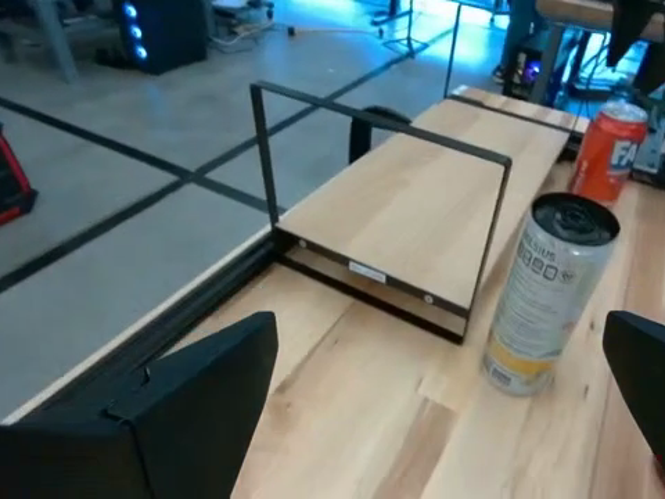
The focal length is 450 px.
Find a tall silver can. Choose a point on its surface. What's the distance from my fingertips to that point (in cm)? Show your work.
Where the fingertips would meet: pixel (441, 332), depth ≈ 11.0 cm
Tall silver can: pixel (549, 290), depth ≈ 27.9 cm
Ahead = object depth - fingertip depth = 27.9 - 11.0 = 16.9 cm
Right of the fingertips ≈ 8.3 cm
Down from the fingertips ≈ 0.3 cm
Straight-line distance = √(ahead² + right² + down²) = √(16.9² + 8.3² + 0.3²) = 18.8 cm
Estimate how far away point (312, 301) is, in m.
0.412
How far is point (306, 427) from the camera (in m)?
0.319
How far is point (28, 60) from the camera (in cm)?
275.7
